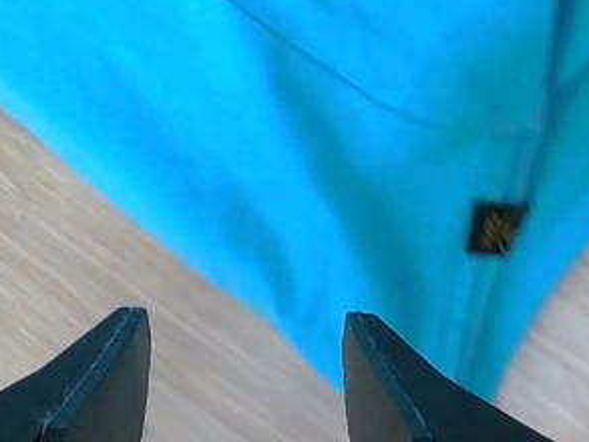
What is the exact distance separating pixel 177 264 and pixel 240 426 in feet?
0.21

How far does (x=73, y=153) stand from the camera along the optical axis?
27.1 cm

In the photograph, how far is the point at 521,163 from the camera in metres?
0.23

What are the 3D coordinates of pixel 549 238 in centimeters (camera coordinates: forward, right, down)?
(23.2, 7.4, 0.5)

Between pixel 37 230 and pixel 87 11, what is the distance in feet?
0.29

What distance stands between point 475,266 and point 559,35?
0.07m

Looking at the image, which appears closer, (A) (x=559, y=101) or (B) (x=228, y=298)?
(A) (x=559, y=101)

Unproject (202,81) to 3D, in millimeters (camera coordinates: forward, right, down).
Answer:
(258, -31, -46)

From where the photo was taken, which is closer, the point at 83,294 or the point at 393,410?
the point at 393,410

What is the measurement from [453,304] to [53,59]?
0.16 meters

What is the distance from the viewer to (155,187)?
0.27m

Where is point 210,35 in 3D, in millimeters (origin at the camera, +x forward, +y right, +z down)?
(253, -27, -60)

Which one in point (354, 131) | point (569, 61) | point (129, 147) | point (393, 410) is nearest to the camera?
point (393, 410)

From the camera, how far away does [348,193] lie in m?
0.25

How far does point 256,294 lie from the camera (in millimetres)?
267

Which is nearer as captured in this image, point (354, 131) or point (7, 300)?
point (354, 131)

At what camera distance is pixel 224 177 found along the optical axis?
263 mm

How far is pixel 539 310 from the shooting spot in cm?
24.1

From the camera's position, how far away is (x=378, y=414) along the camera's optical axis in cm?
10.6

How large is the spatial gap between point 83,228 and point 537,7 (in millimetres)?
174

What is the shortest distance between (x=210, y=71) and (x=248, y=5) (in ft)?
0.08

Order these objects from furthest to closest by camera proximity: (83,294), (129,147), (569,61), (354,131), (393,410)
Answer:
(83,294)
(129,147)
(354,131)
(569,61)
(393,410)

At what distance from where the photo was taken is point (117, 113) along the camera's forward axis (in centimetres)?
26.8
